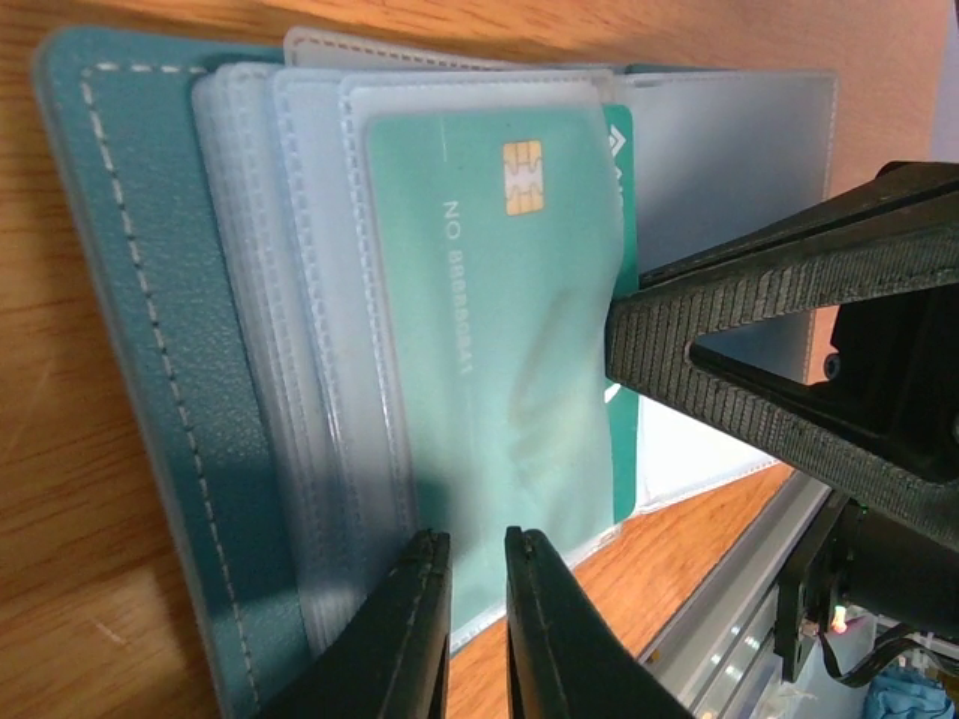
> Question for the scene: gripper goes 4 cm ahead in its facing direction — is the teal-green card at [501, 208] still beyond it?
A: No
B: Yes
A
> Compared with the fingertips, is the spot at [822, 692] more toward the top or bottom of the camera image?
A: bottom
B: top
A
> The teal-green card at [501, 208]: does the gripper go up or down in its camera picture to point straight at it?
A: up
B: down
A
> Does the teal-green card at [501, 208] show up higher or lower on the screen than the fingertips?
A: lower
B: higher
B
